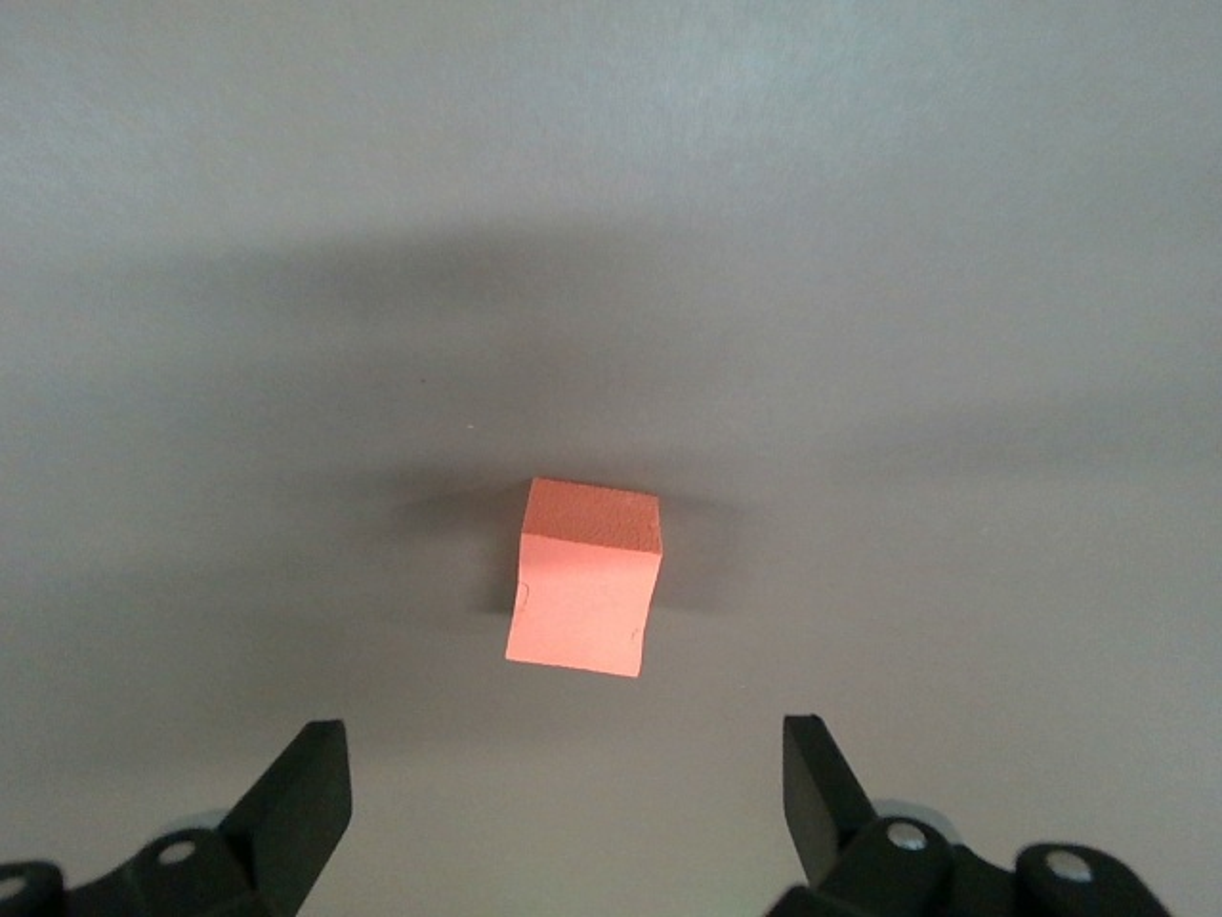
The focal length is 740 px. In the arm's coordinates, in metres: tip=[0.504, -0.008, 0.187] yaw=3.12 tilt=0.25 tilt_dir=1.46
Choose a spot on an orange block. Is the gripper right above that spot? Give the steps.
Orange block: pixel (592, 539)
Where the gripper would land: (596, 440)
Gap right in the image ≈ 0.000 m
Gap up in the image ≈ -0.024 m
Image right, in the arm's axes = (cos(yaw), sin(yaw)) = (cos(3.12), sin(3.12)) = (-1.000, 0.022)
Image up, in the arm's axes = (-sin(yaw), cos(yaw)) = (-0.022, -1.000)
Move = gap right * image right + gap up * image up = 0.000 * (-1.000, 0.022) + (-0.024) * (-0.022, -1.000) = (0.001, 0.024) m
Goal = tip + move = (0.504, -0.008) + (0.001, 0.024) = (0.505, 0.016) m
Length of the move = sqrt(0.001^2 + 0.024^2) = 0.024 m
Lined up (within 0.02 m)? 0.024 >= 0.02, so no
